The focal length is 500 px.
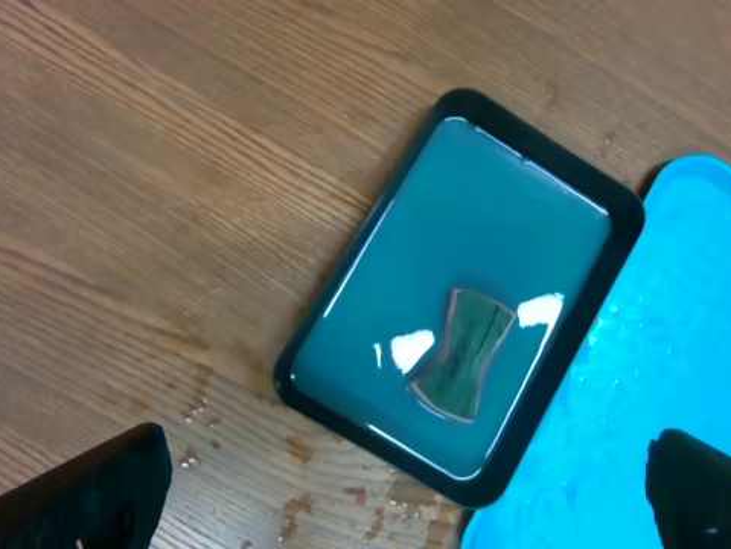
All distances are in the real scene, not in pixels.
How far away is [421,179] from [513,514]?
0.275m

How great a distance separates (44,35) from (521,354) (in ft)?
1.474

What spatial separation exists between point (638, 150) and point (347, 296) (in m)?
0.283

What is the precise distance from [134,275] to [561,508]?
1.237 ft

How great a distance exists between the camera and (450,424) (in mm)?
382

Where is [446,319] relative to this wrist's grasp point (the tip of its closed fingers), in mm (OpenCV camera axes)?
(56, 1, 284)

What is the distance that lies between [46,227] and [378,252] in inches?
9.80

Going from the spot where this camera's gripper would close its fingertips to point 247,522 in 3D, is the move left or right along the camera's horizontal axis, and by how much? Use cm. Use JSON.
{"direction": "left", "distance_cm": 9.4}

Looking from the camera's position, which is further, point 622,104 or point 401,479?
point 622,104

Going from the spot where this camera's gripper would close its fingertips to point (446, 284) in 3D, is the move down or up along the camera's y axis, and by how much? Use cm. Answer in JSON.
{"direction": "up", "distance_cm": 2.6}

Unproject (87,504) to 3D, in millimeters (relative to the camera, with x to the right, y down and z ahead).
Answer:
(-40, 33, 76)

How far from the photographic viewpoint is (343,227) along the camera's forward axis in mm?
397

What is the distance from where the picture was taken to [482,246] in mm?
395

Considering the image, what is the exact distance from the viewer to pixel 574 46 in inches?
16.51

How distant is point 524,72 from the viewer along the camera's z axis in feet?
1.363

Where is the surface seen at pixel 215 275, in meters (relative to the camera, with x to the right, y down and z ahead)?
(-0.113, 0.001, 0.391)

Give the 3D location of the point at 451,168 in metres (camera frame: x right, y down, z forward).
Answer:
(0.071, -0.086, 0.399)

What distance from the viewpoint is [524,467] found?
0.381 metres

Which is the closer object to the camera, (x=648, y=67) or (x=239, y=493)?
(x=239, y=493)

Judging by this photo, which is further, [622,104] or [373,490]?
[622,104]

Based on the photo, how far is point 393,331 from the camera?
0.387 m

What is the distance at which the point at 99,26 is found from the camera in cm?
40.7

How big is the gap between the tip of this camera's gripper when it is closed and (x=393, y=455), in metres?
0.302

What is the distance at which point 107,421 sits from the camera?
37.8 cm

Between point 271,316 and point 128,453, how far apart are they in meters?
0.305
